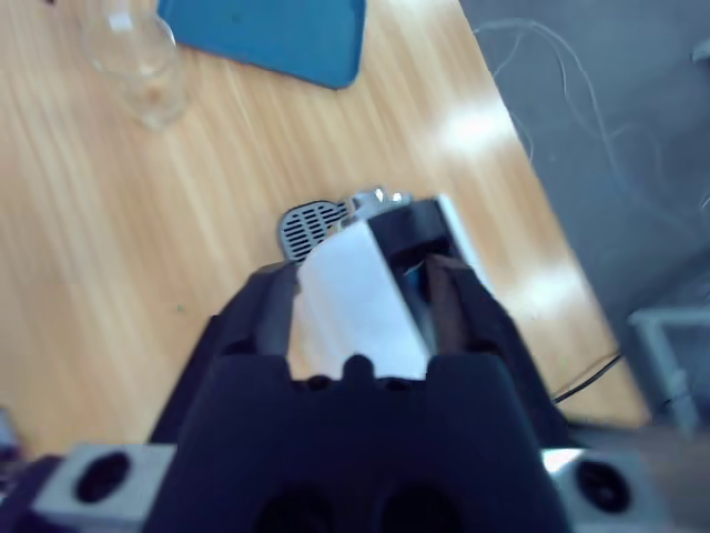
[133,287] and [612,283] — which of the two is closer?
[133,287]

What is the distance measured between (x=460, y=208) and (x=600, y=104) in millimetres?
1913

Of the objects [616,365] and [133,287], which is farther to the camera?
[616,365]

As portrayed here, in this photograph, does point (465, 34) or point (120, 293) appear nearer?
point (120, 293)

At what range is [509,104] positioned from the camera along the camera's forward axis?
155.7 cm

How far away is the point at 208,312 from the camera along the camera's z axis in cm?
34.3

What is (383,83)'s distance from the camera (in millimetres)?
447

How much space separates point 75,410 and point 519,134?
179.4 cm

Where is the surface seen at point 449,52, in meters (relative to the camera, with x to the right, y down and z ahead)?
(0.129, -0.340, 0.489)

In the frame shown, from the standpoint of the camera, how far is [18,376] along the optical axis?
28.7 cm

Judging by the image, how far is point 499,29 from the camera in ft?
5.286

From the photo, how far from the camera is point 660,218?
173.7cm

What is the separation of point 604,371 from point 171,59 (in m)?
0.694

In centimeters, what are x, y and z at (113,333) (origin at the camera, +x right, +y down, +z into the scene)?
(-24.0, 5.1, 31.5)

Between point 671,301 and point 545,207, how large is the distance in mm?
1759

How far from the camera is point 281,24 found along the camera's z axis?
41.2cm

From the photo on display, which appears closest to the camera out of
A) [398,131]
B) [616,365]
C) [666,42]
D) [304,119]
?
[304,119]

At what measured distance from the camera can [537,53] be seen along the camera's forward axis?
5.454ft

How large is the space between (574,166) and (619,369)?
1475 mm

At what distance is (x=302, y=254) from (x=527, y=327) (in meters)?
0.325

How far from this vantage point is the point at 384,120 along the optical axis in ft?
1.443

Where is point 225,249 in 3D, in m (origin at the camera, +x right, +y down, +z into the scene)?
(-0.149, -0.034, 0.357)

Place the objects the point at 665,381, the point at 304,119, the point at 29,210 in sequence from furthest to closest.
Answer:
the point at 665,381 → the point at 304,119 → the point at 29,210
